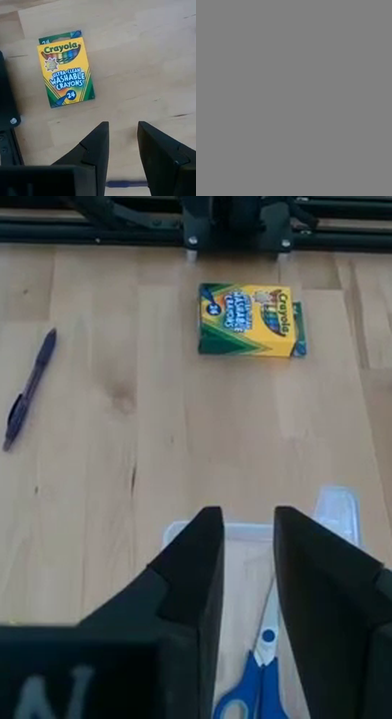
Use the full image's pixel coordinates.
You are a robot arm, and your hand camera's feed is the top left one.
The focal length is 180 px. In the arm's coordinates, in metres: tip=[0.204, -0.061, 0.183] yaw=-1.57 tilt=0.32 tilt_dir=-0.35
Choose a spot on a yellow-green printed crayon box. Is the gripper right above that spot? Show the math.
Yellow-green printed crayon box: pixel (65, 67)
Spot straight below the gripper: (98, 105)
Gap right in the image ~ -0.054 m
Gap up in the image ~ 0.061 m
Image right, in the arm's axes = (cos(yaw), sin(yaw)) = (cos(-1.57), sin(-1.57)) = (0.001, -1.000)
Image up, in the arm's axes = (-sin(yaw), cos(yaw)) = (1.000, 0.001)
Move = gap right * image right + gap up * image up = -0.054 * (0.001, -1.000) + 0.061 * (1.000, 0.001) = (0.061, 0.054) m
Target = tip + move = (0.204, -0.061) + (0.061, 0.054) = (0.265, -0.007) m
Distance to move = sqrt(0.061**2 + 0.054**2) = 0.081 m
Lined up (within 0.02 m)? 0.081 >= 0.02, so no
